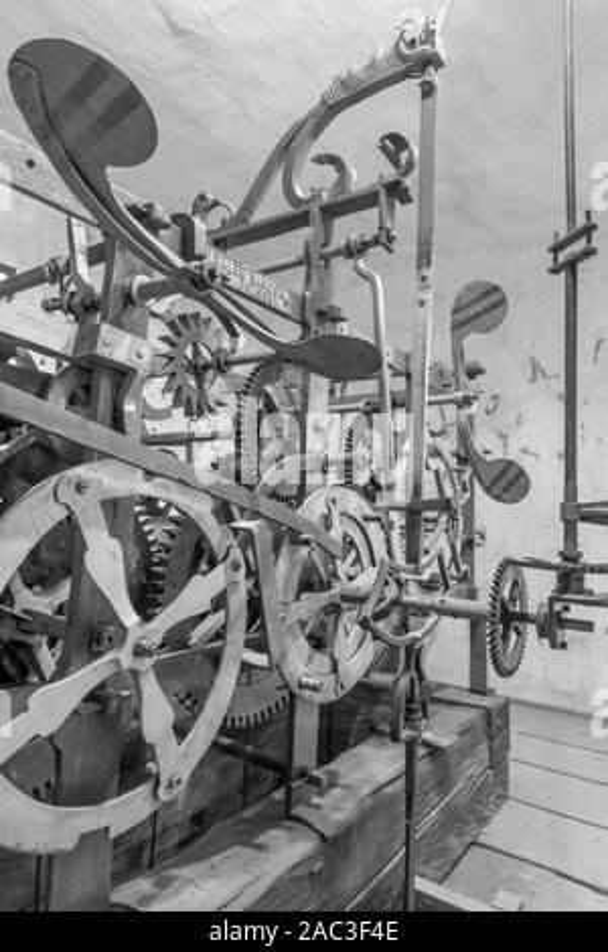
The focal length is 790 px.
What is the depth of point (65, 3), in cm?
222.2
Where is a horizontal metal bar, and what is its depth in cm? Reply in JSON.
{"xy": [305, 215], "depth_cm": 155.7}
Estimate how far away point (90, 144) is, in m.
0.936
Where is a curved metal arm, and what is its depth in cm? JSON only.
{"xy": [465, 325], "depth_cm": 179.0}
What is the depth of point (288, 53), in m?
2.475
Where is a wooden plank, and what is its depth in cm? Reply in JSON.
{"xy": [331, 831], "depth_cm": 132.3}
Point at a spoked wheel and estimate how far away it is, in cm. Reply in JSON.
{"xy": [329, 598], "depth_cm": 137.6}
